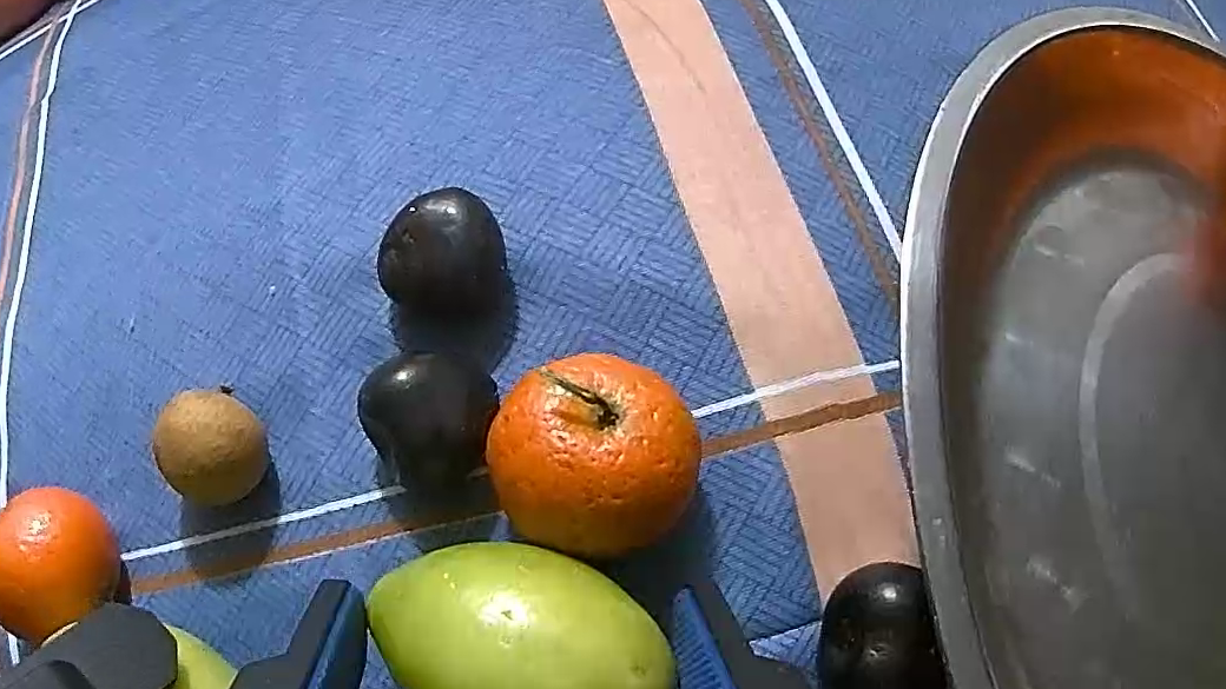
Operator: Suppose a straight sweep across the picture passes the tangerine at x=590, y=439 and then the small brown fruit at x=210, y=445. Does it end on the right or left side?
A) left
B) right
Robot: A
Operator: To push the small brown fruit at x=210, y=445 away from the tangerine at x=590, y=439, which side of the small brown fruit at x=210, y=445 does my hand go on, left or right, from the camera's view?
A) right
B) left
Robot: A
Operator: Suppose the image is mirrored so that its left and right trade places. Is the smaller orange at x=46, y=551 then on the right or left side?
A) left
B) right
Robot: B
Operator: Cropping in from just one edge, from which edge, bottom or top, would the tangerine at x=590, y=439 survive longer than the smaller orange at x=46, y=551?
A) top
B) bottom
Robot: B
